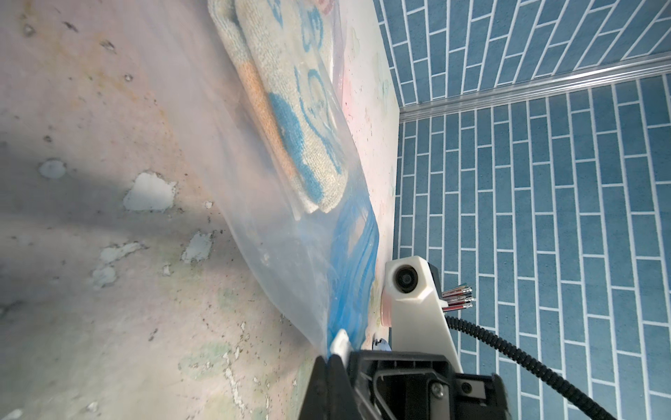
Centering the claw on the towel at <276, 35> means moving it 0.036 metres to the left and 0.123 metres up.
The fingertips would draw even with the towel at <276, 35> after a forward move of 0.136 metres.
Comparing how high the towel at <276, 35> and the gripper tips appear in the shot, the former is higher.
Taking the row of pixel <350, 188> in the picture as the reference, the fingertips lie below it.
